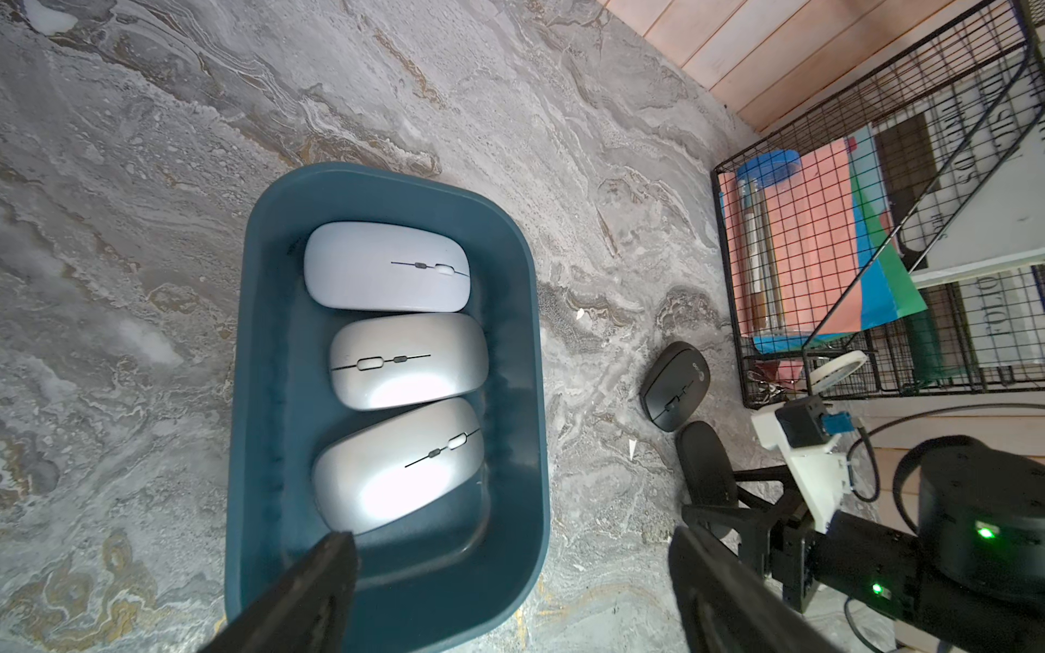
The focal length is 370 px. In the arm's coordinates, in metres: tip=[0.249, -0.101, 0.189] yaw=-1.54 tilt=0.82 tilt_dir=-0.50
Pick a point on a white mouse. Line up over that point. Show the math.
White mouse: pixel (375, 266)
Spot straight below the gripper: (395, 471)
Offset right in the picture ≈ -0.020 m
Offset up in the picture ≈ 0.123 m
Picture right, in the arm's axes = (cos(yaw), sin(yaw)) = (cos(-1.54), sin(-1.54)) = (0.031, -1.000)
Picture up, in the arm's axes = (-sin(yaw), cos(yaw)) = (1.000, 0.031)
Move = offset right × picture right + offset up × picture up = -0.020 × (0.031, -1.000) + 0.123 × (1.000, 0.031) = (0.122, 0.024) m
Goal = tip + move = (0.249, -0.101) + (0.122, 0.024) = (0.371, -0.077) m
Distance to move = √(0.122² + 0.024²) = 0.124 m
Lined up before the move (within 0.02 m)? 0.124 ≥ 0.02, so no
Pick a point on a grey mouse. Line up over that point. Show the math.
Grey mouse: pixel (672, 390)
Spot straight below the gripper: (395, 471)
Offset right in the picture ≈ 0.260 m
Offset up in the picture ≈ 0.054 m
Picture right, in the arm's axes = (cos(yaw), sin(yaw)) = (cos(-1.54), sin(-1.54)) = (0.031, -1.000)
Picture up, in the arm's axes = (-sin(yaw), cos(yaw)) = (1.000, 0.031)
Move = offset right × picture right + offset up × picture up = 0.260 × (0.031, -1.000) + 0.054 × (1.000, 0.031) = (0.062, -0.258) m
Goal = tip + move = (0.249, -0.101) + (0.062, -0.258) = (0.311, -0.359) m
Distance to move = √(0.062² + (-0.258)²) = 0.265 m
Lined up before the move (within 0.02 m)? 0.265 ≥ 0.02, so no
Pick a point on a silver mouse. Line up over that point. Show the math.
Silver mouse: pixel (379, 474)
Spot straight below the gripper: (395, 471)
Offset right in the picture ≈ -0.010 m
Offset up in the picture ≈ -0.001 m
Picture right, in the arm's axes = (cos(yaw), sin(yaw)) = (cos(-1.54), sin(-1.54)) = (0.031, -1.000)
Picture up, in the arm's axes = (-sin(yaw), cos(yaw)) = (1.000, 0.031)
Move = offset right × picture right + offset up × picture up = -0.010 × (0.031, -1.000) + (-0.001) × (1.000, 0.031) = (-0.001, 0.010) m
Goal = tip + move = (0.249, -0.101) + (-0.001, 0.010) = (0.248, -0.091) m
Distance to move = √((-0.001)² + 0.010²) = 0.010 m
Lined up before the move (within 0.02 m)? 0.010 < 0.02, so yes
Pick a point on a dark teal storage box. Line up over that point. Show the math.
Dark teal storage box: pixel (452, 563)
Spot straight below the gripper: (395, 471)
Offset right in the picture ≈ 0.046 m
Offset up in the picture ≈ -0.062 m
Picture right, in the arm's axes = (cos(yaw), sin(yaw)) = (cos(-1.54), sin(-1.54)) = (0.031, -1.000)
Picture up, in the arm's axes = (-sin(yaw), cos(yaw)) = (1.000, 0.031)
Move = offset right × picture right + offset up × picture up = 0.046 × (0.031, -1.000) + (-0.062) × (1.000, 0.031) = (-0.061, -0.048) m
Goal = tip + move = (0.249, -0.101) + (-0.061, -0.048) = (0.188, -0.149) m
Distance to move = √((-0.061)² + (-0.048)²) = 0.078 m
Lined up before the move (within 0.02 m)? 0.078 ≥ 0.02, so no
